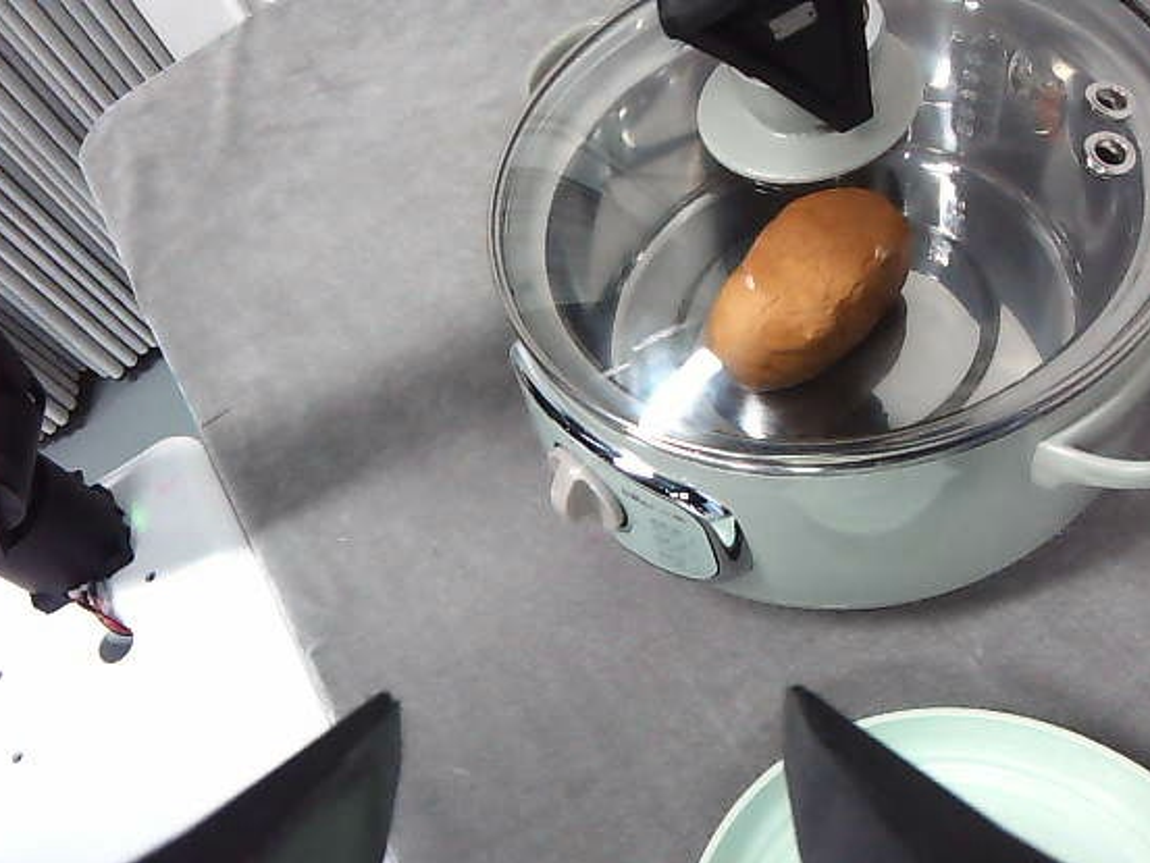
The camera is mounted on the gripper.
A gripper closing on the potato needs an opening of about 2.3 inches.
The estimate for the length of the potato is 3.5 inches.
Looking at the potato and the bench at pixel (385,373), the camera sits closer to the potato.
